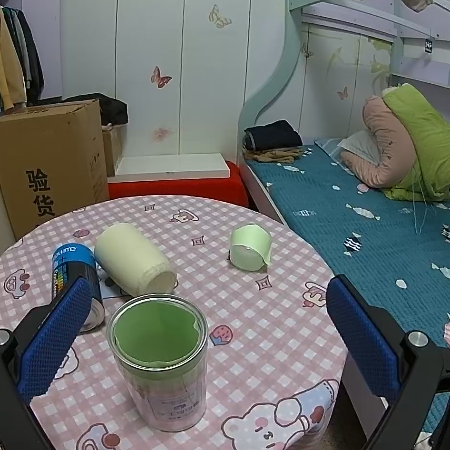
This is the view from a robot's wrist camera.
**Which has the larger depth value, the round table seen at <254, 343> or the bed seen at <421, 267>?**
The bed is deeper.

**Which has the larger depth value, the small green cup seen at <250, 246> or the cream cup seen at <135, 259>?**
The small green cup is deeper.

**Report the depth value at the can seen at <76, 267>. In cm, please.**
That's 33.5 centimeters.

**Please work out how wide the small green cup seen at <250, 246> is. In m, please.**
0.060 meters wide.

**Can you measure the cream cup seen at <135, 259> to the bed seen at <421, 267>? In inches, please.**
Somewhere around 37.7 inches.

